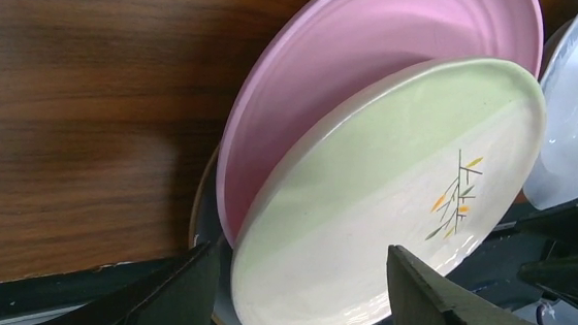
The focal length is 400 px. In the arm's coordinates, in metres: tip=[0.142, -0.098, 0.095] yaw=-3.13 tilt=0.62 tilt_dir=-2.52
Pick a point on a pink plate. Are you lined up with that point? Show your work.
Pink plate: at (445, 0)
Where the gripper would land if it went straight down: (272, 213)
Error right in the picture ≈ 0.100 m
Error up in the picture ≈ 0.078 m
Picture right, in the arm's axes = (cos(yaw), sin(yaw)) = (cos(-3.13), sin(-3.13)) = (-1.000, -0.012)
Picture up, in the arm's axes = (-sin(yaw), cos(yaw)) = (0.012, -1.000)
Move = error right × picture right + error up × picture up = 0.100 × (-1.000, -0.012) + 0.078 × (0.012, -1.000) = (-0.099, -0.079) m
Target = tip + move = (0.142, -0.098) + (-0.099, -0.079) = (0.043, -0.177) m
Length of the move = √((-0.099)² + (-0.079)²) = 0.127 m
Lined up (within 0.02 m)? 0.127 ≥ 0.02, so no
